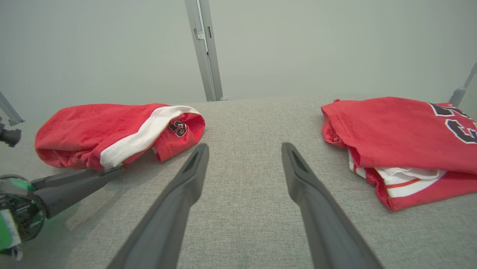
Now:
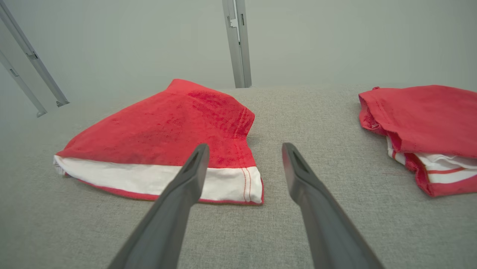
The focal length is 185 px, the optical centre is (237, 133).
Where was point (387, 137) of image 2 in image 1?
[348, 151]
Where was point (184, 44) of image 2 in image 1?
[150, 56]
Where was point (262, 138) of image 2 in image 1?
[227, 158]
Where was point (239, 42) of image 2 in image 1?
[207, 53]
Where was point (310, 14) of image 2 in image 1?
[275, 27]
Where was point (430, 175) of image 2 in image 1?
[389, 190]
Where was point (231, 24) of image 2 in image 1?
[199, 36]
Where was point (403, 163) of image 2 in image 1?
[364, 176]
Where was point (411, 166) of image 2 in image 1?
[372, 180]
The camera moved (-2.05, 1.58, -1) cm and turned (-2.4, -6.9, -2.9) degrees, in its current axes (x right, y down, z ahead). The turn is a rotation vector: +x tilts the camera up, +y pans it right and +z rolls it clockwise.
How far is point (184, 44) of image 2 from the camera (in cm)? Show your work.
In image 1: (150, 56)
Lens distortion: small
Without the rotation = (150, 56) rotated by (2.4, 6.9, 2.9) degrees = (179, 47)
Parallax in x = 179 - 184 = -5 px, too small to triangulate
Depth ≈ 72.0 cm
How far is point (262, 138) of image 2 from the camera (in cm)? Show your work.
In image 1: (227, 158)
Lens distortion: small
Without the rotation = (227, 158) rotated by (2.4, 6.9, 2.9) degrees = (248, 150)
Parallax in x = 248 - 262 = -14 px
Pixels from centre = 248 - 237 = 11 px
Depth = (focal length · move right - pixels from centre · move ahead) / parallax = (185 · (-2.05) - 11 · (-1)) / (-14) = (-379.25 - (-11)) / (-14) = -368.25 / (-14) = 26.3 cm
